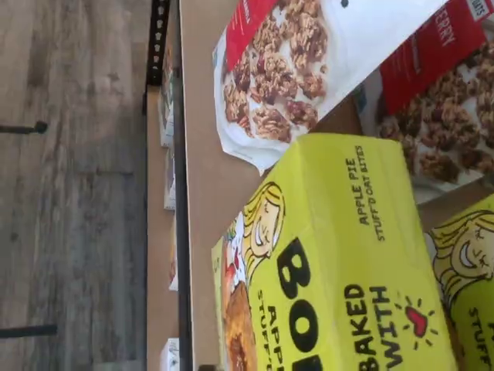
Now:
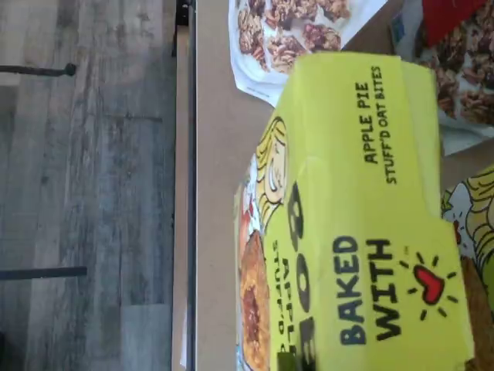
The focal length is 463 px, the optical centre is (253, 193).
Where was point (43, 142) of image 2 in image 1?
[12, 199]
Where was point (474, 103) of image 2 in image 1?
[431, 163]
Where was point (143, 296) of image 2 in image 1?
[116, 353]
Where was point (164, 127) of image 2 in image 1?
[135, 181]
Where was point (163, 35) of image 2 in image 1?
[132, 94]
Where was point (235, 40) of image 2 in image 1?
[222, 110]
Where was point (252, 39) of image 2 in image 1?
[237, 110]
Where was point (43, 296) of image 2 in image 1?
[11, 358]
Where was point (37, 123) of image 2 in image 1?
[6, 180]
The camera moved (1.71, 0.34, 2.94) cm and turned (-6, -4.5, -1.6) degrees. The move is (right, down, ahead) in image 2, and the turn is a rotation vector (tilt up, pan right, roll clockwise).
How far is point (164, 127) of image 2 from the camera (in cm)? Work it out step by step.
In image 1: (135, 181)
Lens distortion: small
With the camera's turn undone = (135, 181) rotated by (6, 4.5, 1.6) degrees = (173, 130)
Parallax in x = 173 − 164 = 9 px, too small to triangulate
Estimated depth ≈ 108.7 cm
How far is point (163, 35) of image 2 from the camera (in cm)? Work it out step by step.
In image 1: (132, 94)
Lens distortion: small
With the camera's turn undone = (132, 94) rotated by (6, 4.5, 1.6) degrees = (171, 41)
Parallax in x = 171 − 163 = 8 px, too small to triangulate
Estimated depth ≈ 116.7 cm
